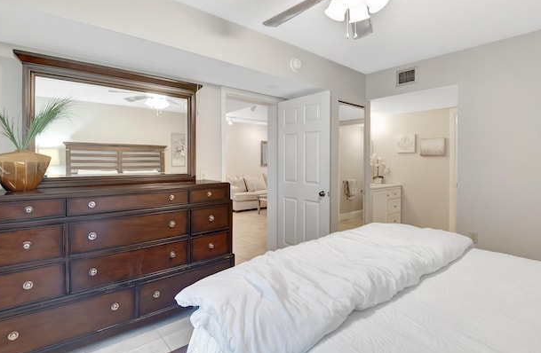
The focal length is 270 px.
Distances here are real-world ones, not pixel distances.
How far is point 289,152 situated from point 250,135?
464cm

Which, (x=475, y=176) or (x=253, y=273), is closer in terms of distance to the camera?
(x=253, y=273)

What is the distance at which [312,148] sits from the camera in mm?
3234

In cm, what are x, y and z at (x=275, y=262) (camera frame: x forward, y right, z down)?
(137, 3, 43)

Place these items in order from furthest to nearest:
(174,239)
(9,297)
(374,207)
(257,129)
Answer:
(257,129), (374,207), (174,239), (9,297)

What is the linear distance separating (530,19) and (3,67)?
399 cm

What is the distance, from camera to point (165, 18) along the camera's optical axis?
192cm

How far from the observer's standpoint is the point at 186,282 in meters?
2.23

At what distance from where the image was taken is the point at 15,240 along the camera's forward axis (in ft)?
5.20

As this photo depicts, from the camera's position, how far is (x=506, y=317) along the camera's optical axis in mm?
1033

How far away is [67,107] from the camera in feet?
6.79

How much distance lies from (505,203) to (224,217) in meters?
2.69

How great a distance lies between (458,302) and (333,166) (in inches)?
83.6

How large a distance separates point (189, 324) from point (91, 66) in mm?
2120

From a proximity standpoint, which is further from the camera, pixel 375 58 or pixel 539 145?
pixel 375 58

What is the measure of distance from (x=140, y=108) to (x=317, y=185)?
2.00 meters

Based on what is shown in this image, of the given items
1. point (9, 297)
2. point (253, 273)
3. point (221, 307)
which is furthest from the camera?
point (9, 297)

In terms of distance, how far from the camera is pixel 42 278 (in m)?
1.66

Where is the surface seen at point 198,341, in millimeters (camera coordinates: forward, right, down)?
(1125, -294, 673)

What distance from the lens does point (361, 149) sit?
13.7 feet

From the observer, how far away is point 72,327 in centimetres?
176

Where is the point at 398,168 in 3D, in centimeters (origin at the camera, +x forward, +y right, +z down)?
(507, 237, -14)

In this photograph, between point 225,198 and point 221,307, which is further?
point 225,198
